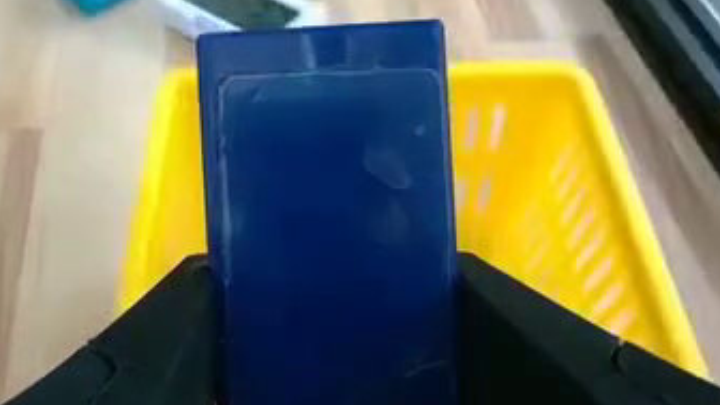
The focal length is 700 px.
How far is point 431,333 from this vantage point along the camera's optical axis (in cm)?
9.6

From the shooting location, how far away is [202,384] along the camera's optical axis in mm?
85

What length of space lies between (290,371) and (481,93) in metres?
0.116

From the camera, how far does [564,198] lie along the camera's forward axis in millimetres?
191

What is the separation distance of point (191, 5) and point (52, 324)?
137 mm

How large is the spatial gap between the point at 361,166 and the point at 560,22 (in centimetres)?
22.4

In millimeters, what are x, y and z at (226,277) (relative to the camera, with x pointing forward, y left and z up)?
(94, 18, -10)

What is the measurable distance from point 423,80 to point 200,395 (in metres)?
0.050

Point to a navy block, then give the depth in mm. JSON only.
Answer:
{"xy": [331, 243], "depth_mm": 95}

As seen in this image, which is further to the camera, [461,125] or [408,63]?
[461,125]

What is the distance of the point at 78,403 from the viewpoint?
0.062m

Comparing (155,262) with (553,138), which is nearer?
(155,262)

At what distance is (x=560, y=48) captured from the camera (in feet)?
0.927

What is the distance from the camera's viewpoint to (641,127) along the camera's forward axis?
0.258m

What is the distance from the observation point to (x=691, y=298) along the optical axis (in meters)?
0.216

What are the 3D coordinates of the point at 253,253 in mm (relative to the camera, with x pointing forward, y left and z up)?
(94, 15, -7)

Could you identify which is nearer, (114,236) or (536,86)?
(536,86)

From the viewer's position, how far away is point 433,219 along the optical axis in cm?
9.6

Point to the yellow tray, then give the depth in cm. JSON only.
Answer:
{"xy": [566, 223], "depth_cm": 18.9}
